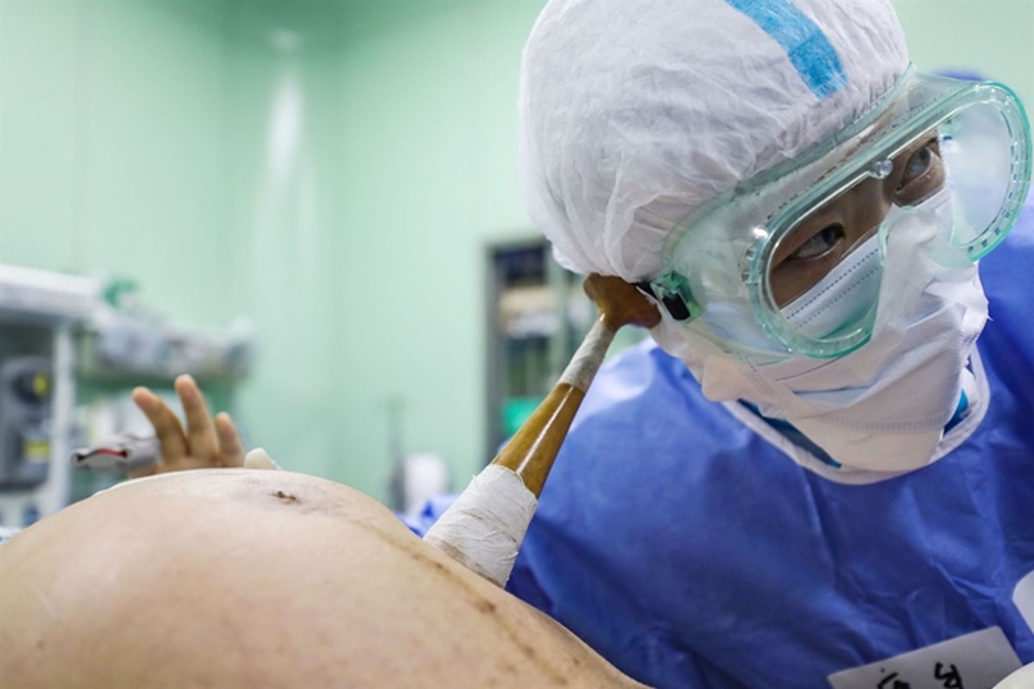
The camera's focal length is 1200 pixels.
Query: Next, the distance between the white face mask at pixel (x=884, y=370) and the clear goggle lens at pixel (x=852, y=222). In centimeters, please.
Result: 7.0 cm
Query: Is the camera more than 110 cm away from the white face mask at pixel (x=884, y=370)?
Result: no
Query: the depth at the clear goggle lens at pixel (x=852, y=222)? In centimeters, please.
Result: 52.8 cm
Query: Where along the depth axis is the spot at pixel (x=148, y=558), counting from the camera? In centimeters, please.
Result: 38.6 cm
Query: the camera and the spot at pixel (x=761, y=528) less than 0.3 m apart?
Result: no
